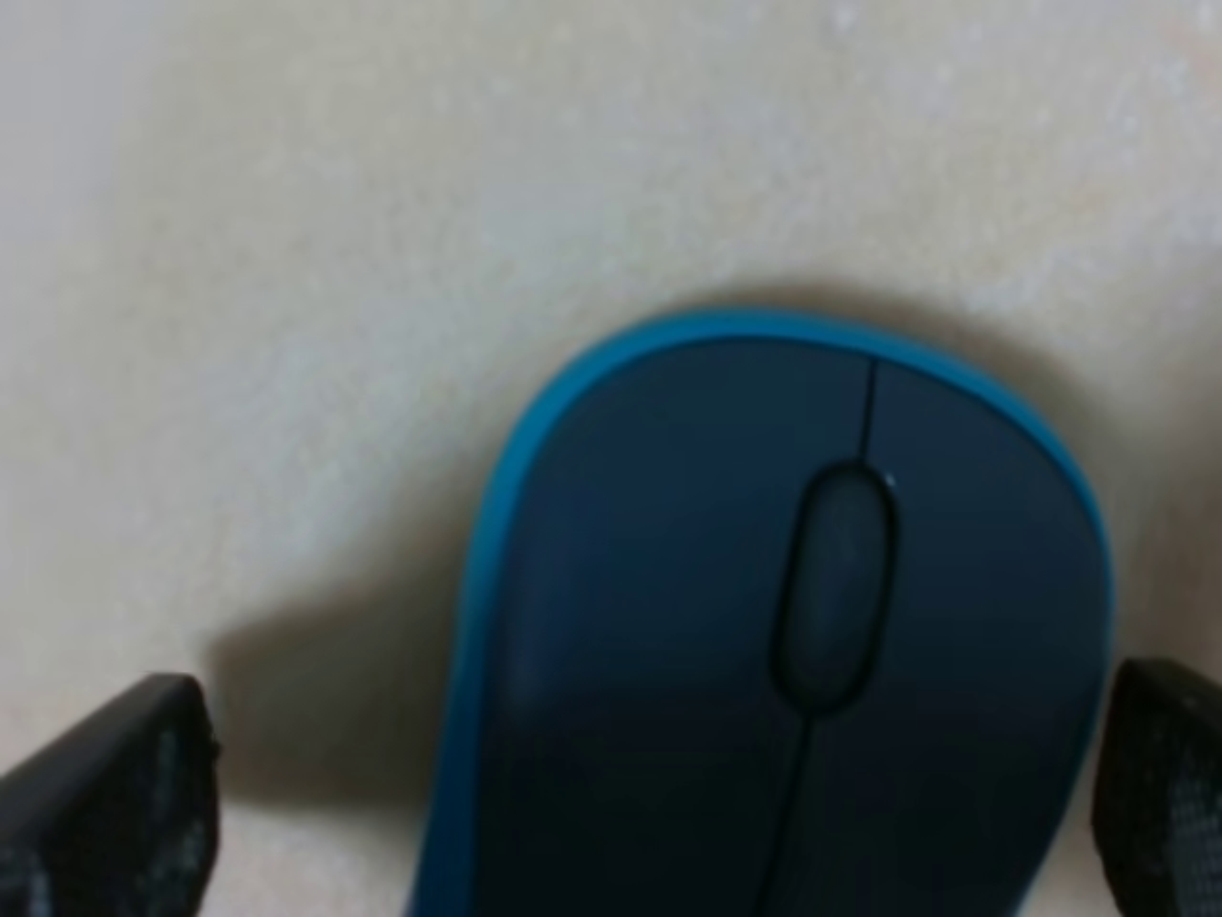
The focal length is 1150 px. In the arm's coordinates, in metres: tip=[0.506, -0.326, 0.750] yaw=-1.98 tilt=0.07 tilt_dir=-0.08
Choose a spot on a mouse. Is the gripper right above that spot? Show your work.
Mouse: pixel (781, 629)
Where the gripper would land: (653, 759)
Gap right in the picture: about 0.011 m
Gap up in the picture: about 0.023 m
Picture right, in the arm's axes = (cos(yaw), sin(yaw)) = (cos(-1.98), sin(-1.98)) = (-0.398, -0.917)
Picture up, in the arm's axes = (-sin(yaw), cos(yaw)) = (0.917, -0.398)
Move = gap right * picture right + gap up * picture up = 0.011 * (-0.398, -0.917) + 0.023 * (0.917, -0.398) = (0.017, -0.019) m
Target = tip + move = (0.506, -0.326) + (0.017, -0.019) = (0.523, -0.345) m
Distance to move = sqrt(0.017^2 + (-0.019)^2) = 0.025 m
Lined up (within 0.02 m)? 0.025 >= 0.02, so no
